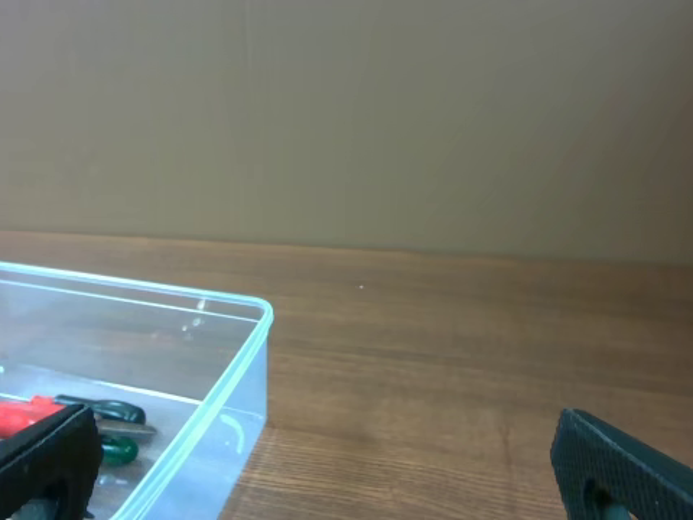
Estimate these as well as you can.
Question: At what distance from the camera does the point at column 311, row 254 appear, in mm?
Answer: The camera is 630 mm from the point at column 311, row 254.

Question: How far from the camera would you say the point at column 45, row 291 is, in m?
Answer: Its depth is about 0.364 m.

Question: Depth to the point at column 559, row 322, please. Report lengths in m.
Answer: It's roughly 0.485 m from the lens.

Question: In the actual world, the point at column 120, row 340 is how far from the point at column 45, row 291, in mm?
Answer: Roughly 72 mm in a straight line.

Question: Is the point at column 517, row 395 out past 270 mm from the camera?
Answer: yes

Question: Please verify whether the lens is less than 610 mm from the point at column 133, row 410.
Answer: yes

